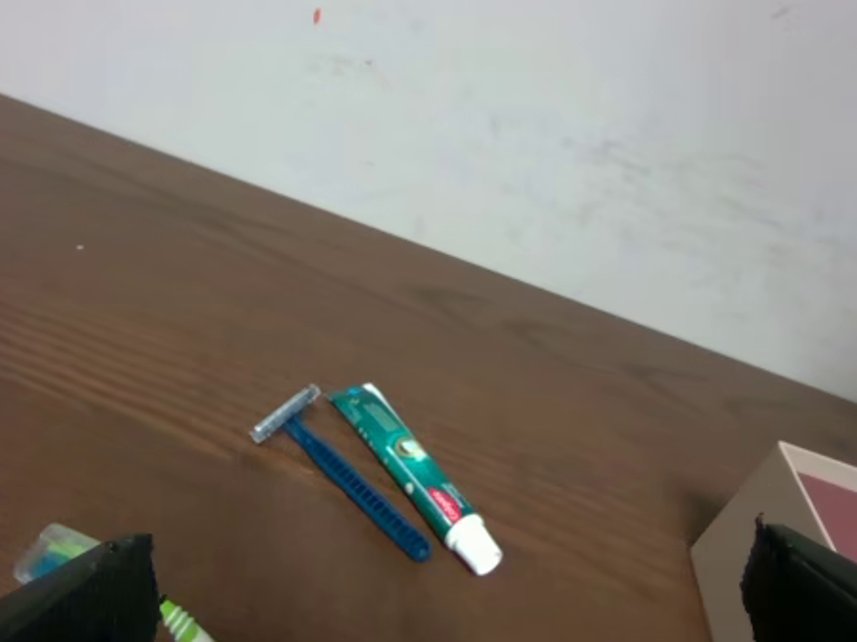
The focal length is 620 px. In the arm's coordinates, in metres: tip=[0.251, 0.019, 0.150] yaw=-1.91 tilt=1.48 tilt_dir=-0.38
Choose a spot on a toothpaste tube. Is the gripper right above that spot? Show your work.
Toothpaste tube: pixel (411, 466)
Where the gripper would land: below the image
Offset right in the image: about 0.038 m
Offset up in the image: about 0.185 m
Image right, in the arm's axes = (cos(yaw), sin(yaw)) = (cos(-1.91), sin(-1.91)) = (-0.333, -0.943)
Image up, in the arm's axes = (-sin(yaw), cos(yaw)) = (0.943, -0.333)
Move = offset right * image right + offset up * image up = 0.038 * (-0.333, -0.943) + 0.185 * (0.943, -0.333) = (0.162, -0.097) m
Target = tip + move = (0.251, 0.019) + (0.162, -0.097) = (0.413, -0.078) m
Distance to move = sqrt(0.162^2 + (-0.097)^2) = 0.189 m
Lined up (within 0.02 m)? 0.189 >= 0.02, so no
